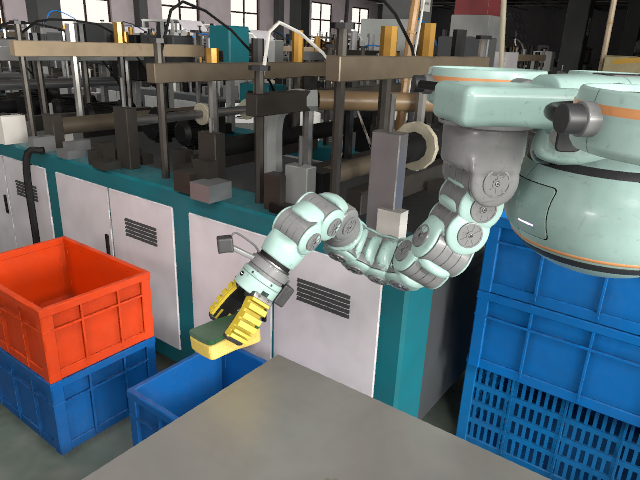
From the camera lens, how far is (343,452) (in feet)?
2.250

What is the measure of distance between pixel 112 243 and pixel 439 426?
1524mm

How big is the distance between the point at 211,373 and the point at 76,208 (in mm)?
1043

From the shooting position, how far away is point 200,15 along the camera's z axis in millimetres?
18214

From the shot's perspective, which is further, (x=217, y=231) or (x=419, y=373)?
(x=217, y=231)

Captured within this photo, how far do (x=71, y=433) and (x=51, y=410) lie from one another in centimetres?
12.5

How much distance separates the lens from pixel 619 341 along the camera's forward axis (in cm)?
148.1

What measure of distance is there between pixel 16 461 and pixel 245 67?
169.2 cm

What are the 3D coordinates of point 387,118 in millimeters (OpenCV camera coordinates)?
(221, -398, 1768)

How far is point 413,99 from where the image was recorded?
2001 millimetres

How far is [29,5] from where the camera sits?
29.581ft

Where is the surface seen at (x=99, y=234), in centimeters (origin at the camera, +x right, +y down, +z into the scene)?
(-95.9, -2.4, 234.9)

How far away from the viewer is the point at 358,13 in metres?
25.662

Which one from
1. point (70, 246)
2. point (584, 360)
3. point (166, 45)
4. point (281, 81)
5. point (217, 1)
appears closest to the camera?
point (584, 360)

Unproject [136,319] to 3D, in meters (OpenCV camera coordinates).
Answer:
(-0.655, 0.284, 1.927)

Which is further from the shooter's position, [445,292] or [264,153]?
[264,153]

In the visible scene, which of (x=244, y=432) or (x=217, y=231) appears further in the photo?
(x=217, y=231)

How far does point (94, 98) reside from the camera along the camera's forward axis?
4033 millimetres

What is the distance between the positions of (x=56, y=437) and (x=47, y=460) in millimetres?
79

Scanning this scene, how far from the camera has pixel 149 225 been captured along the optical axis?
2.110 m

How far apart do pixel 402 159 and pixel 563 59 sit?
10861mm

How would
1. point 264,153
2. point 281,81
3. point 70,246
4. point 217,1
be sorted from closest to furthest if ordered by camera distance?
point 264,153 < point 70,246 < point 281,81 < point 217,1

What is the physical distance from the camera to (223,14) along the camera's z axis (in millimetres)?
18993
